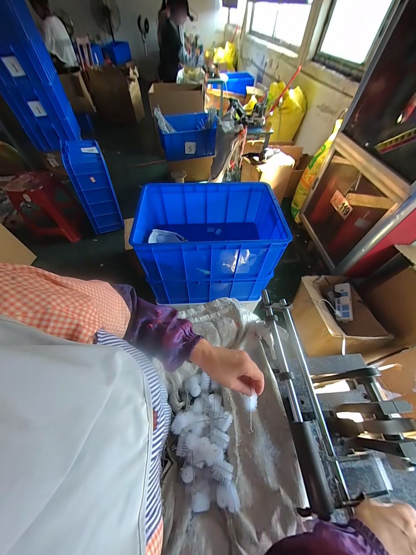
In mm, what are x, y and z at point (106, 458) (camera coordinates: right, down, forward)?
(-92, 163, 172)

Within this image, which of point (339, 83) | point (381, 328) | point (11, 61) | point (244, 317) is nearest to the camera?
point (244, 317)

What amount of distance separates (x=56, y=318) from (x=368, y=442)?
2.043ft

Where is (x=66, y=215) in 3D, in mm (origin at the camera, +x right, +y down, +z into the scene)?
(-1298, -571, 1749)

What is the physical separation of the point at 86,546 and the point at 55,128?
283.1cm

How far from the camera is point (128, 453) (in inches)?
7.43

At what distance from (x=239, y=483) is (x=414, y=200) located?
46.41 inches

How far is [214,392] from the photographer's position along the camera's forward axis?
1.713 ft

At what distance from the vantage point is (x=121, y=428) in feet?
0.62

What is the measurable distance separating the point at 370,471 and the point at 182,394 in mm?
461

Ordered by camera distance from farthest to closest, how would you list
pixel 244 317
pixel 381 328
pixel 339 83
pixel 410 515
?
pixel 339 83
pixel 381 328
pixel 244 317
pixel 410 515

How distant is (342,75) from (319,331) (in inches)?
88.10

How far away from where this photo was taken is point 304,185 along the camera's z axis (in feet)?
5.92

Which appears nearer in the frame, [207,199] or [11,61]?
[207,199]

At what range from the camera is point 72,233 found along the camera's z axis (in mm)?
1728

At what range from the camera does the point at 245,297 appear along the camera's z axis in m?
1.14

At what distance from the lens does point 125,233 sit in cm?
140.4

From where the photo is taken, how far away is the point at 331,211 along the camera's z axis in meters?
1.50

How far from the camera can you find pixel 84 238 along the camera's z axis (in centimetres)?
183.6

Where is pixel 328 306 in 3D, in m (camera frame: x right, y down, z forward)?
(0.729, 0.176, 1.155)

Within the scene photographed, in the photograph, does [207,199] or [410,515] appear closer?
[410,515]

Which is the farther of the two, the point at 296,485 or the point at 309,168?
the point at 309,168

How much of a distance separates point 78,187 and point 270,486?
1913 millimetres
